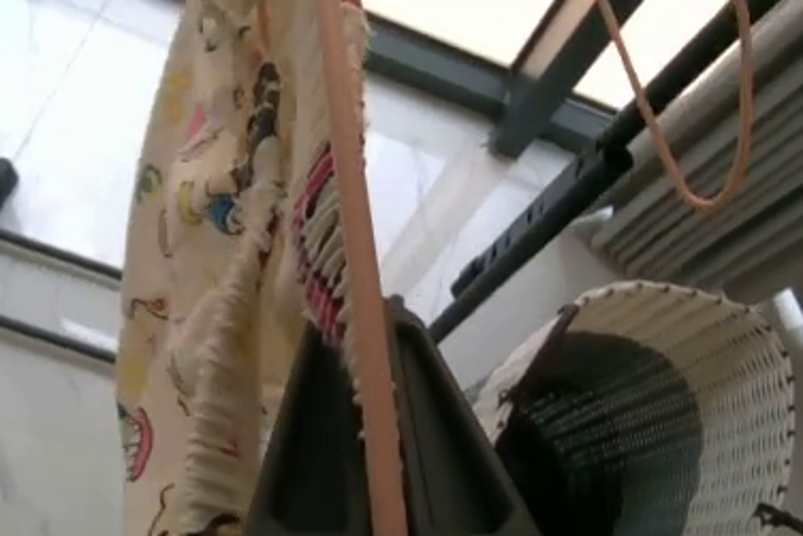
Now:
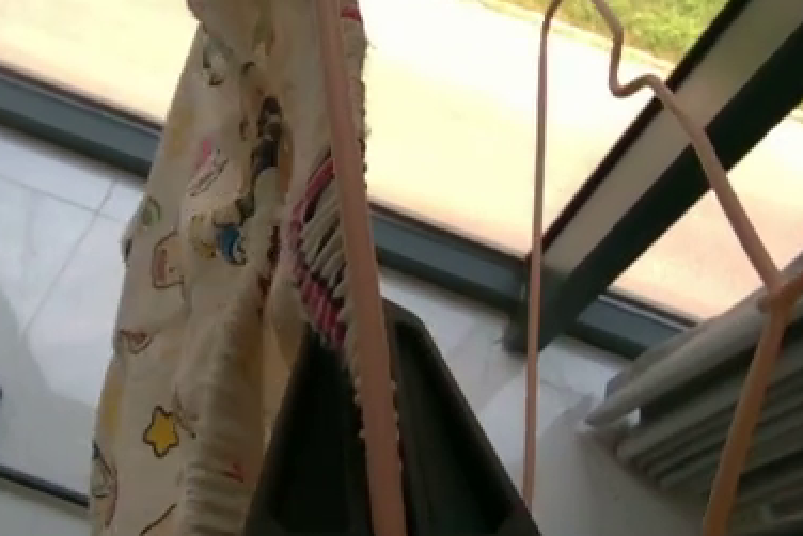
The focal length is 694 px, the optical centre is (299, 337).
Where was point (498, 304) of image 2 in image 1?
[485, 110]
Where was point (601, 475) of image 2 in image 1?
[576, 262]
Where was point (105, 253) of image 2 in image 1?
[108, 53]
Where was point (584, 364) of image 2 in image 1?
[555, 164]
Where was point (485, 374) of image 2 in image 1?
[472, 177]
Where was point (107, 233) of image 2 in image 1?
[109, 36]
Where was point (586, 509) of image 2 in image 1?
[561, 290]
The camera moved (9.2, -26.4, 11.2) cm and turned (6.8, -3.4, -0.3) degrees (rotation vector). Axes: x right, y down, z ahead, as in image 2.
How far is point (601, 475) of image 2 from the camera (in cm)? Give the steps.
Same point in image 1: (576, 262)
Lens distortion: small
Without the rotation = (576, 262) rotated by (-6.8, 3.4, 0.3) degrees = (623, 345)
Disparity in y = 345 − 475 = -130 px
Pixels from centre = 345 − 337 = 8 px
Depth = (focal length × move down − pixels from centre × move ahead) / disparity = (694 × (-26.4) − 8 × 11.2) / (-130) = (-18321.6 − 89.6) / (-130) = -18411.2 / (-130) = 141.6 cm
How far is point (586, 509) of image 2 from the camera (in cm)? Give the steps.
Same point in image 1: (561, 290)
Lens distortion: small
Without the rotation = (561, 290) rotated by (-6.8, 3.4, 0.3) degrees = (609, 374)
Disparity in y = 374 − 509 = -135 px
Pixels from centre = 374 − 337 = 37 px
Depth = (focal length × move down − pixels from centre × move ahead) / disparity = (694 × (-26.4) − 37 × 11.2) / (-135) = (-18321.6 − 414.4) / (-135) = -18736 / (-135) = 138.8 cm
